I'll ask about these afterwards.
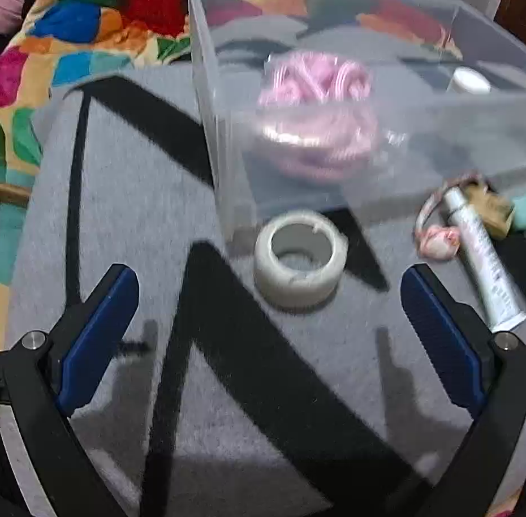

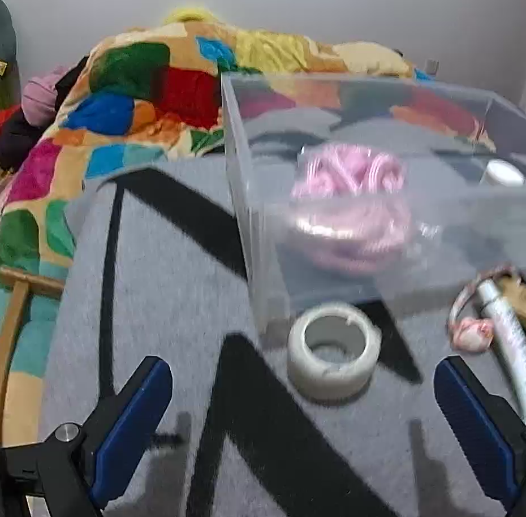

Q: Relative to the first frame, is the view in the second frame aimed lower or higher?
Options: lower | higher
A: higher
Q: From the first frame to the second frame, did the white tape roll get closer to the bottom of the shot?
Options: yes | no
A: yes
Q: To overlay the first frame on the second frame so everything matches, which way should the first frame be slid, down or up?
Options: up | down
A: down
